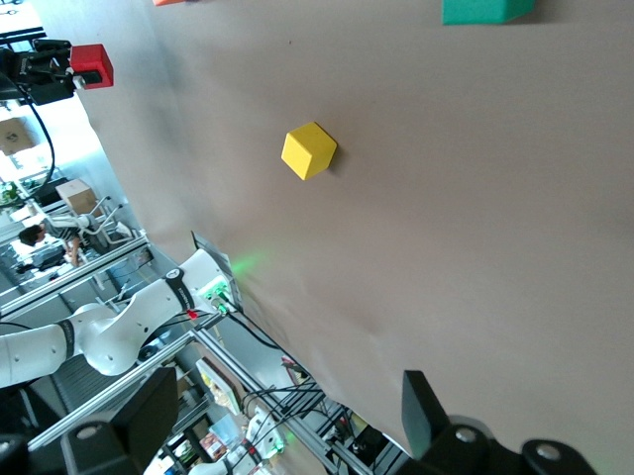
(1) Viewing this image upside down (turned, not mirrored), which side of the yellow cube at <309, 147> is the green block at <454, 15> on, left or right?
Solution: left
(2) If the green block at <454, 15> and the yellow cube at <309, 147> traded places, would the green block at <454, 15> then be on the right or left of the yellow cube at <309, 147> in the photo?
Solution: left
